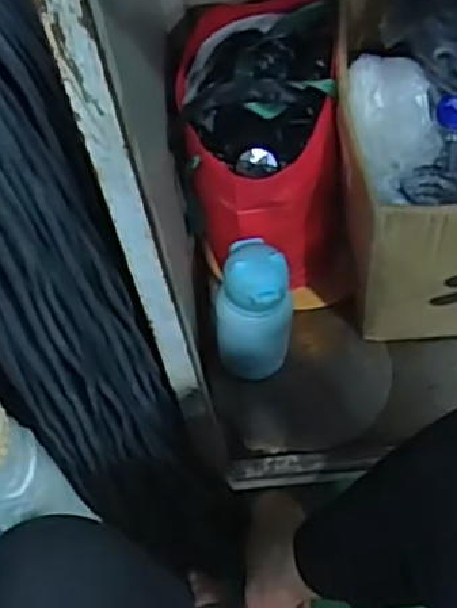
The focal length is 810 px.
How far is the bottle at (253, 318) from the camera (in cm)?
87.3
